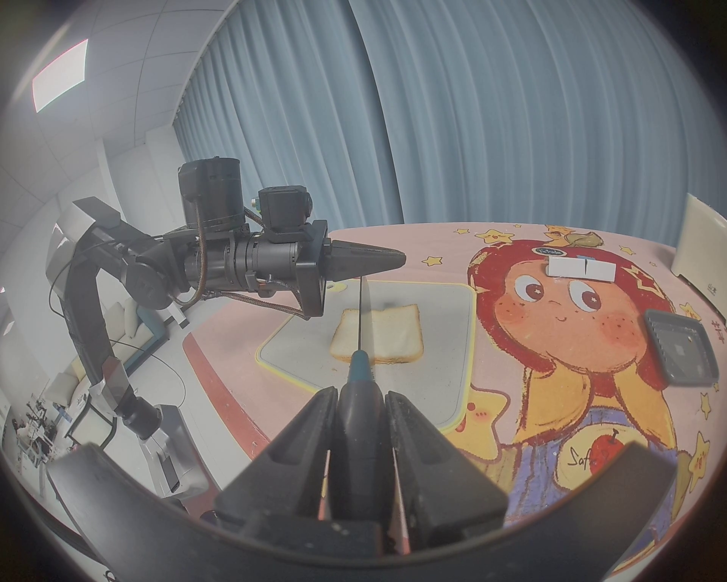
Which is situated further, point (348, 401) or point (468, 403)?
point (468, 403)

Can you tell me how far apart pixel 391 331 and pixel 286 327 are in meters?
0.158

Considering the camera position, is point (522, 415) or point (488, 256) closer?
point (522, 415)

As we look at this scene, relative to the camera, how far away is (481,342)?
176 millimetres

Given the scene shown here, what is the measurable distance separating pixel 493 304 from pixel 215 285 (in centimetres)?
29.8

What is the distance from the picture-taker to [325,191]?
122.7 cm

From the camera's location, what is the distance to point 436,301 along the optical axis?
0.242 metres

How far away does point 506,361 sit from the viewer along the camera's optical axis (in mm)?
150

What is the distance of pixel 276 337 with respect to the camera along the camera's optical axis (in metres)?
0.262

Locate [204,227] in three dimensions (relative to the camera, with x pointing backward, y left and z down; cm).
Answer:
(-12.8, 12.8, -5.2)

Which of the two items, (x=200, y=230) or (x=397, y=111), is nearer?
(x=200, y=230)

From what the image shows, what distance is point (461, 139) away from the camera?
68.9 cm

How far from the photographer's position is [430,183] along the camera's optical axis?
0.864 metres

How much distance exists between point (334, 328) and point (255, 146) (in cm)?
177.6

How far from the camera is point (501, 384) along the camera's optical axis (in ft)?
0.442

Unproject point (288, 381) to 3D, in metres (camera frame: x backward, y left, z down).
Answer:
(-0.196, 0.082, 0.098)

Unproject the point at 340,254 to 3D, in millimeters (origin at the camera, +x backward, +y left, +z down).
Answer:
(-167, 19, -31)

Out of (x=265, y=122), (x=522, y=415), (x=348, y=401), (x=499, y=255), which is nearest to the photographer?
(x=348, y=401)

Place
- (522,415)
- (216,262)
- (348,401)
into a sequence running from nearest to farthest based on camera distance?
(348,401)
(522,415)
(216,262)

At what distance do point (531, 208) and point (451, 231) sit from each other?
0.635m

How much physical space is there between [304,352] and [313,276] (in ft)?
0.429

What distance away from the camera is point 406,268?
1.100ft

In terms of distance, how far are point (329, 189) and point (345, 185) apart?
0.137 m
